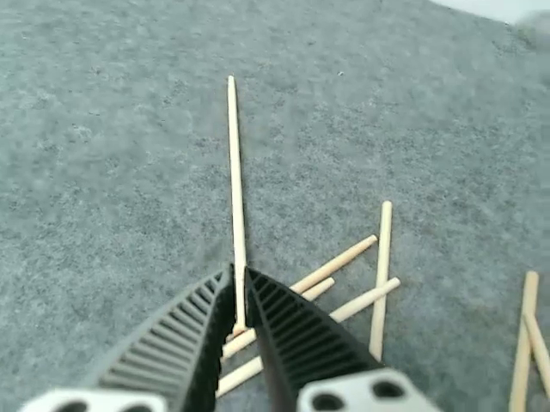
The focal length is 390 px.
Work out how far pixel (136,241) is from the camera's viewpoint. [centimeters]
19.1 cm
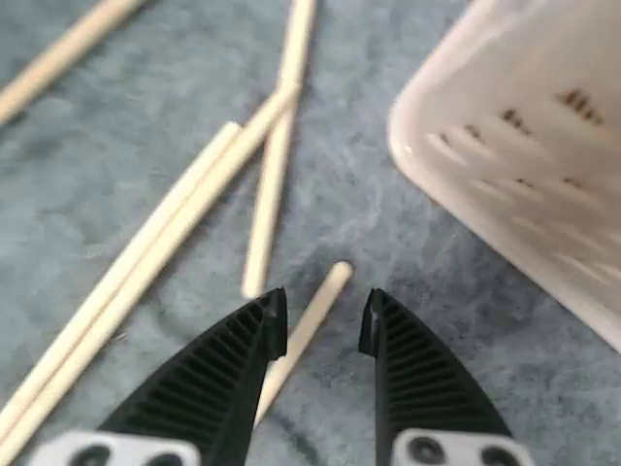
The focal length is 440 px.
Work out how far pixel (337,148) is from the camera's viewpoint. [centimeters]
14.6 cm
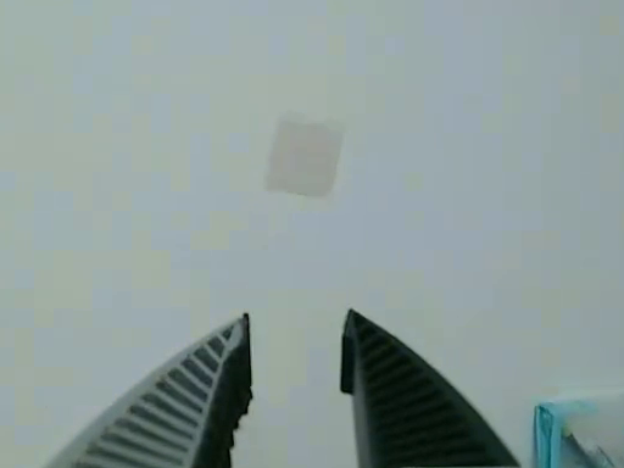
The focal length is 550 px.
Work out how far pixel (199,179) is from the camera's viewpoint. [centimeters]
35.7 cm
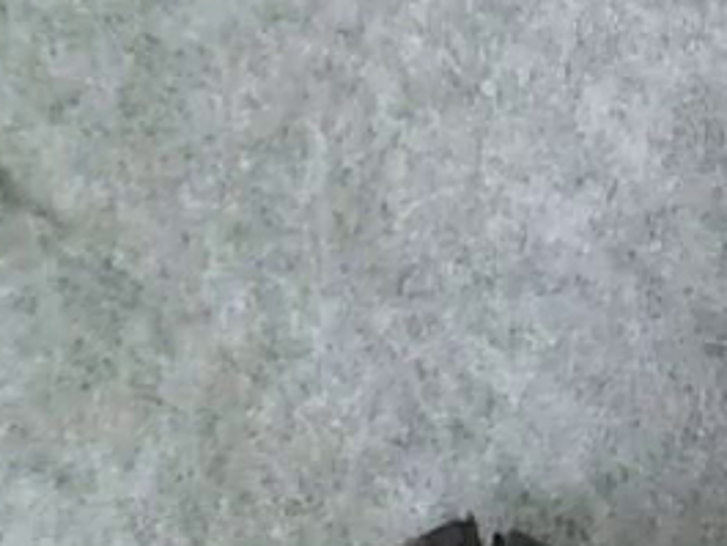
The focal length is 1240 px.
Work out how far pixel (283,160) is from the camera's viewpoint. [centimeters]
15.6 cm
